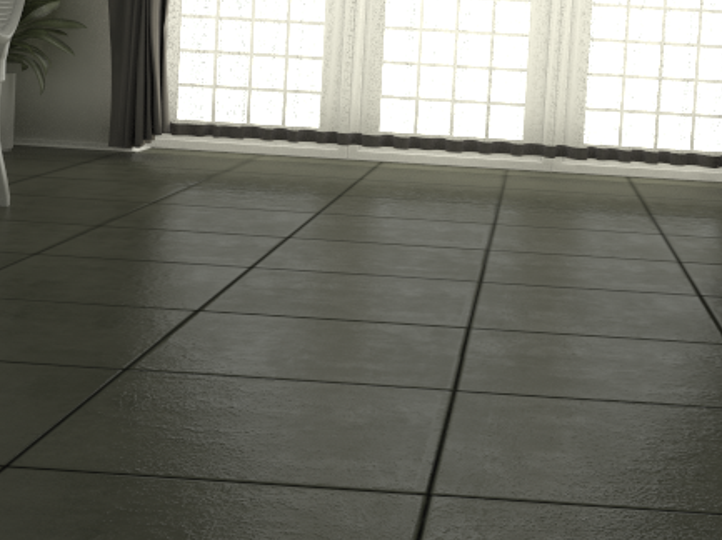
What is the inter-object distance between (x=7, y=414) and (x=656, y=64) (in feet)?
15.6

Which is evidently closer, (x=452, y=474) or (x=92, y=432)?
(x=452, y=474)

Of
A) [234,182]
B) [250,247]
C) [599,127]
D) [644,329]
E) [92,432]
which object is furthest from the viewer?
[599,127]

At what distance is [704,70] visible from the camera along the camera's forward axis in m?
6.69

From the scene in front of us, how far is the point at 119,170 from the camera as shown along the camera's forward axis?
623cm

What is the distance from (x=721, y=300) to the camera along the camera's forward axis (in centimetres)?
381

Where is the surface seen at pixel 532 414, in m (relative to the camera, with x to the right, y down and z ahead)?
(0.30, 0.25, 2.61)

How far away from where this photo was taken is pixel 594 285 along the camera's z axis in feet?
13.0

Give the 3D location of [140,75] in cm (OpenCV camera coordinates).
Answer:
(-99, -88, 668)

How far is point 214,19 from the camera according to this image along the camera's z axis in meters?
6.94

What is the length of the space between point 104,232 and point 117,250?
0.34 m

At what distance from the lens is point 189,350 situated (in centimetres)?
300

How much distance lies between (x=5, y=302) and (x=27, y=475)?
50.5 inches

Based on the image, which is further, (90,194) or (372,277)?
(90,194)

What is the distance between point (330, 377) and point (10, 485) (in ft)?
2.68

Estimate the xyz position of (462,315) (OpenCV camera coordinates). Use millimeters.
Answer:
(239, 107, 3465)

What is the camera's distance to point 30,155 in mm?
6663

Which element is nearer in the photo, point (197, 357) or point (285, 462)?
point (285, 462)

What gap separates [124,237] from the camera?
4425 millimetres

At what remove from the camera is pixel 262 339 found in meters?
3.13

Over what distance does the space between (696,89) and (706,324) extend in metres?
3.44

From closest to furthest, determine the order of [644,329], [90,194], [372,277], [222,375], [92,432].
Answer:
1. [92,432]
2. [222,375]
3. [644,329]
4. [372,277]
5. [90,194]

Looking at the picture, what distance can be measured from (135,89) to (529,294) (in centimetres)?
346
